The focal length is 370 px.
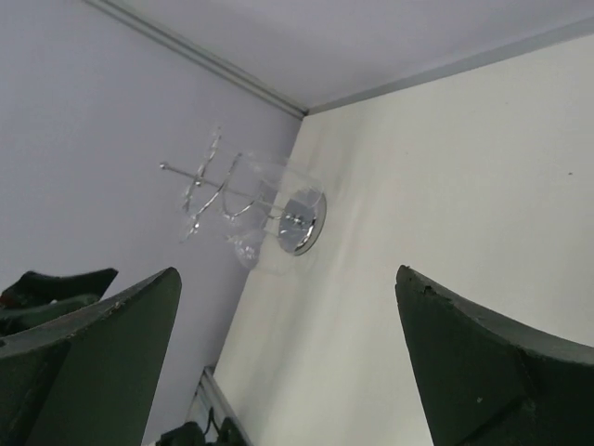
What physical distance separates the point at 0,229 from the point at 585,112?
3.189ft

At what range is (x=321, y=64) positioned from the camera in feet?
2.39

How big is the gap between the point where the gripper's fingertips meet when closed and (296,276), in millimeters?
591

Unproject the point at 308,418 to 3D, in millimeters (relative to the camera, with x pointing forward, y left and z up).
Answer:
(571, -18, -304)

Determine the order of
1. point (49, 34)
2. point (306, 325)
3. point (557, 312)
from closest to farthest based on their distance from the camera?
point (557, 312), point (306, 325), point (49, 34)

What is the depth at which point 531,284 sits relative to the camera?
361 millimetres

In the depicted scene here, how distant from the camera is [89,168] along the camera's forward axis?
789 millimetres

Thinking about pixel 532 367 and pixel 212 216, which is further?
pixel 212 216

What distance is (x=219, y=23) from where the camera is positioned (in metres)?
0.72

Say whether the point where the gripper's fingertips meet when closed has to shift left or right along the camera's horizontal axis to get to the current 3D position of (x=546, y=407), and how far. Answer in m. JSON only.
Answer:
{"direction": "right", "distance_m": 0.047}

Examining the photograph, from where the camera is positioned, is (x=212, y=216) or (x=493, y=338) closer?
(x=493, y=338)

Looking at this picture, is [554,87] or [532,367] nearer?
[532,367]

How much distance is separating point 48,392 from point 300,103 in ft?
3.16

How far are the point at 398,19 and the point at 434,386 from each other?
55.7 cm

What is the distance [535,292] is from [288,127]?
76.9cm

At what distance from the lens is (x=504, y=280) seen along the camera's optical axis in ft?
1.26

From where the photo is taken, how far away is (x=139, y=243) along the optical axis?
853 mm

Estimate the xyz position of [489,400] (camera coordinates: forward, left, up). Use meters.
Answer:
(0.080, -0.043, -0.039)

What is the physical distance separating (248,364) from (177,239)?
1.130ft

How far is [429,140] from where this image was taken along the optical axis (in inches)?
21.40

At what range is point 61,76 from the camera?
2.450 ft

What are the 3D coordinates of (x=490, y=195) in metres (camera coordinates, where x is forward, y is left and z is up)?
(0.430, -0.230, 0.036)

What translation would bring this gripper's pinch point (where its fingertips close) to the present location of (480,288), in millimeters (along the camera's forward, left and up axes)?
(254, -208, -49)

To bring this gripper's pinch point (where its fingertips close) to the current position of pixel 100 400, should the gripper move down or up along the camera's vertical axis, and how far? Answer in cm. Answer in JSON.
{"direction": "down", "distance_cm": 2.2}

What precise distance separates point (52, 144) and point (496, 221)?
82.9 centimetres

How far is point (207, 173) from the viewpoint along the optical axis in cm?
90.9

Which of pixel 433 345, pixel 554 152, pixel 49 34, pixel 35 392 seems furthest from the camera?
pixel 49 34
